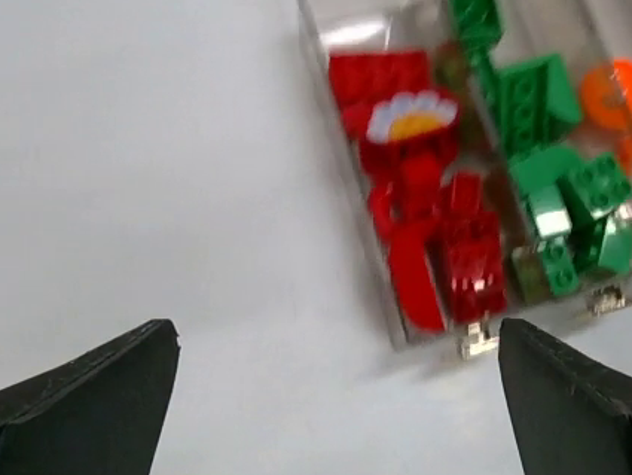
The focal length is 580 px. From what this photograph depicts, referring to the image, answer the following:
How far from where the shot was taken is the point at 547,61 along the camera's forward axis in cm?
33.0

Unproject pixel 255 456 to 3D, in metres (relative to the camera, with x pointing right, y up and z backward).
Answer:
(-0.035, -0.126, -0.331)

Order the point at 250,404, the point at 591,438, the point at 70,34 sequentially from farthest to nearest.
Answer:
the point at 70,34 → the point at 250,404 → the point at 591,438

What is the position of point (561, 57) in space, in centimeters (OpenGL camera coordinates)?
(15.1, 11.1, -35.4)

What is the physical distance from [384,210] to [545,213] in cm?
9.3

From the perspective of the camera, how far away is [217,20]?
0.403 metres

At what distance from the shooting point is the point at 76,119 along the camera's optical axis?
0.386 meters

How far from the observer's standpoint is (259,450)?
1.088ft

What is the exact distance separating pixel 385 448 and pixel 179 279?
0.159 m

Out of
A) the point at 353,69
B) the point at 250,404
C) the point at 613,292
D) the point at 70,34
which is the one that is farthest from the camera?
the point at 70,34

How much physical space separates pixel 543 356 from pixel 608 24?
1.222ft

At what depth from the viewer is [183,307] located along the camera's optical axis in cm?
35.4

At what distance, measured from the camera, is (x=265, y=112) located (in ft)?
1.265

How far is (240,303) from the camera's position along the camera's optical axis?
1.161ft

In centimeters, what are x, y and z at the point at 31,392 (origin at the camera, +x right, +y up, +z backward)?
(-4.7, -2.6, -9.8)

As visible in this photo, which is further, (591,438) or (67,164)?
(67,164)

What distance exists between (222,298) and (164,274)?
1.51 inches

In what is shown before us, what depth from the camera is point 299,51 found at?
1.300 feet

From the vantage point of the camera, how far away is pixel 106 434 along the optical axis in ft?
0.360

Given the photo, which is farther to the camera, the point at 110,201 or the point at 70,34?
the point at 70,34

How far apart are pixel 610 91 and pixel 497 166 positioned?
3.18 inches

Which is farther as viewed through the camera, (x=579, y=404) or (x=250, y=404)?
(x=250, y=404)

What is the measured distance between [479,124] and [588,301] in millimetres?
117
